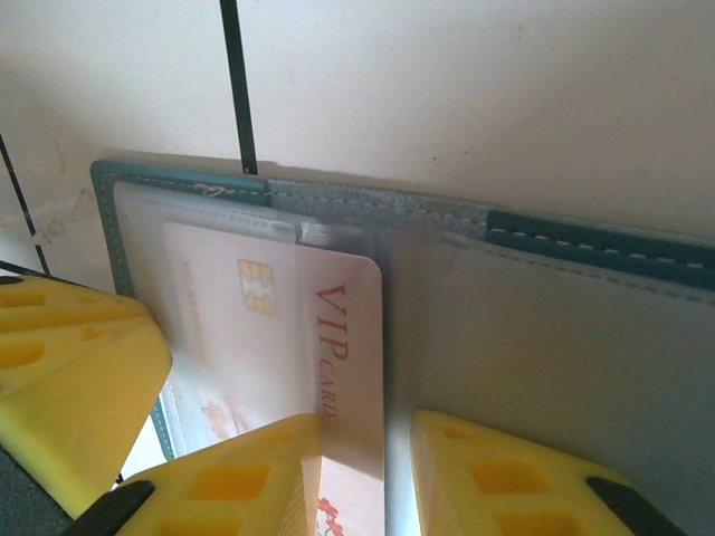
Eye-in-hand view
[request] How far does the camera sit from the surface at (x=332, y=391) (centimeters)?
[reply] 9.3 cm
[request] Do you think the surface at (x=561, y=440) or the surface at (x=172, y=407) is closer to the camera?
[reply] the surface at (x=561, y=440)
[request] Camera-to-surface at (x=484, y=331) range (centimeters)?
[reply] 7.5 cm
[request] Give the depth of the surface at (x=223, y=207) relative to the camera. In centimeters, please.
[reply] 9.1 cm
[request] Estimate the camera's range to the surface at (x=312, y=187). In centimeters, please.
[reply] 8.3 cm
[request] At what distance from the camera does the surface at (x=393, y=266) appear (centimeters)?
[reply] 7.8 cm
